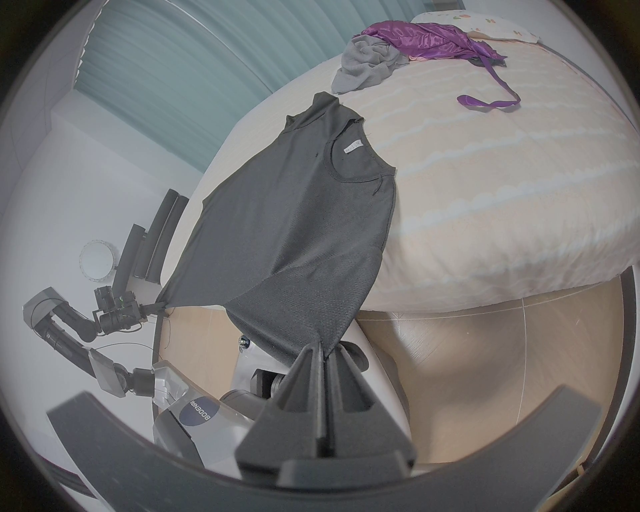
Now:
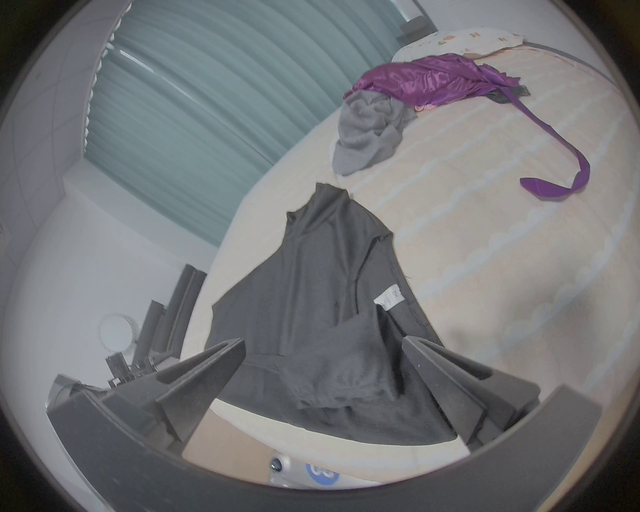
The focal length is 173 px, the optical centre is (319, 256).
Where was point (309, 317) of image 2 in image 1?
[295, 169]
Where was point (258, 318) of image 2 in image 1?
[251, 187]
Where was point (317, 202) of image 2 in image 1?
[313, 105]
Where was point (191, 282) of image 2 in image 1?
[173, 207]
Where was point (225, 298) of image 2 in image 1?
[218, 189]
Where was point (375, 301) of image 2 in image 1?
[344, 150]
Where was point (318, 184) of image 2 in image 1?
[316, 94]
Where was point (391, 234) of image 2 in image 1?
[363, 119]
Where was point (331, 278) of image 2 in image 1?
[316, 145]
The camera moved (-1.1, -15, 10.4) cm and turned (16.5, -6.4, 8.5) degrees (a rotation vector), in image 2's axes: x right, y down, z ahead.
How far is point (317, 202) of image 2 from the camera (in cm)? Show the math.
In image 1: (313, 105)
Lens distortion: too large to triangulate
Depth ≈ 33.1 cm
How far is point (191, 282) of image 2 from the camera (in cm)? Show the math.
In image 1: (173, 207)
Lens distortion: too large to triangulate
Depth ≈ 196.4 cm
